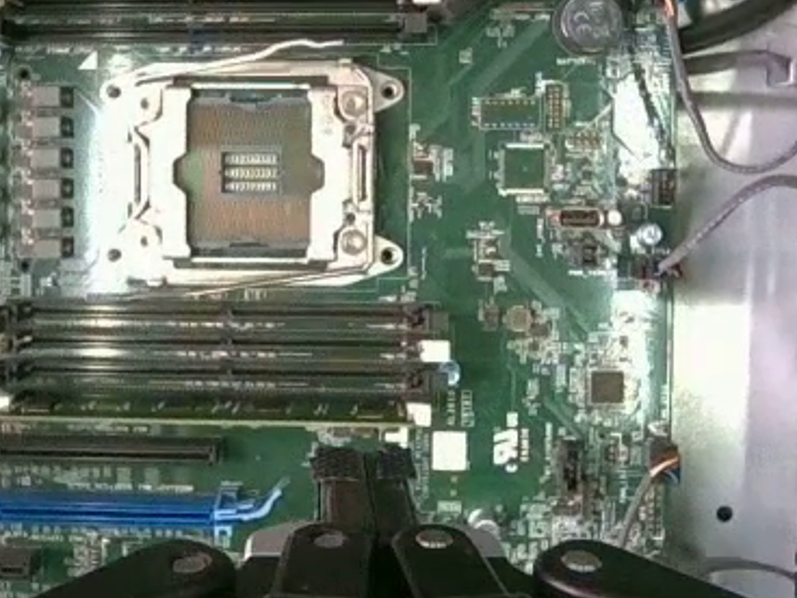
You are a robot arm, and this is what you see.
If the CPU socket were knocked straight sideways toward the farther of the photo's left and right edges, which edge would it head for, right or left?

Right

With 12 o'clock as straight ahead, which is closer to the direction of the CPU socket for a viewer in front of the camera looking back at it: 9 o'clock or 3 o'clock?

3 o'clock

